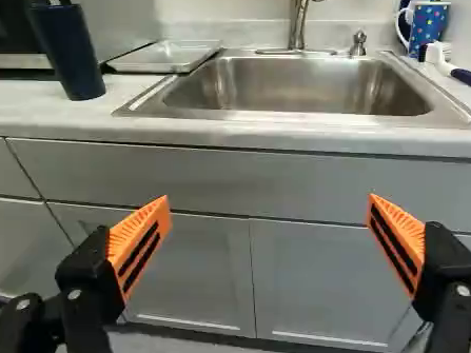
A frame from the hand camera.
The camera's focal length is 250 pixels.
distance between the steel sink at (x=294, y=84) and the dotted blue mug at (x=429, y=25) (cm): 37.2
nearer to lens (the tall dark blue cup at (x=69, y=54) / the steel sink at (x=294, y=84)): tall dark blue cup
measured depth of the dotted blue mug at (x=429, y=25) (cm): 62.4
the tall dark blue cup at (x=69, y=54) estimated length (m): 0.158
